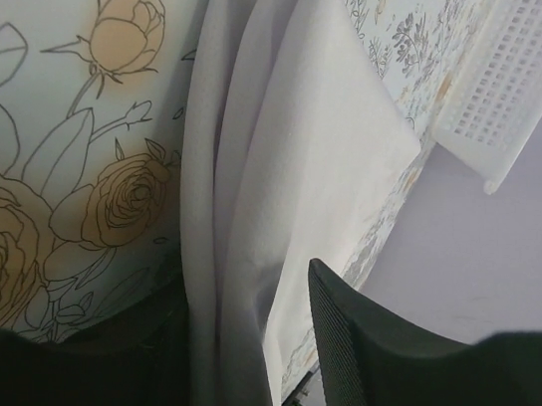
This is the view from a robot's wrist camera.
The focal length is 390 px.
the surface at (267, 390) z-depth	11 centimeters
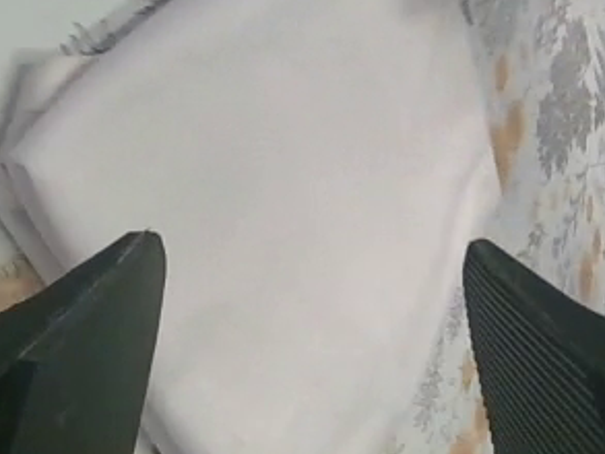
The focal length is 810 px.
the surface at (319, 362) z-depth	28 centimeters
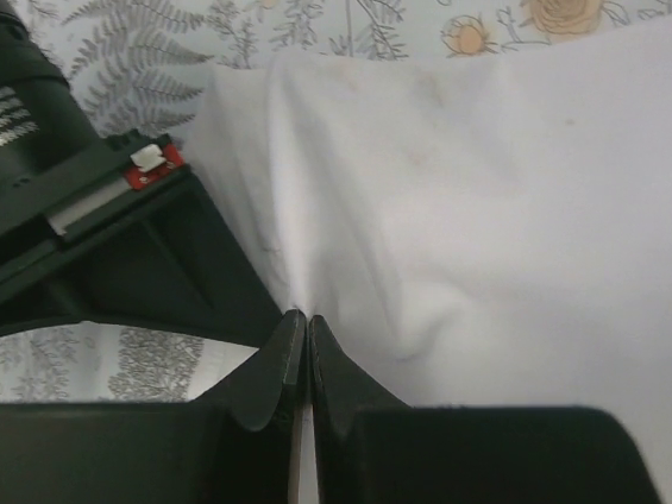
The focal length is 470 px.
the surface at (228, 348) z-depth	22 centimeters
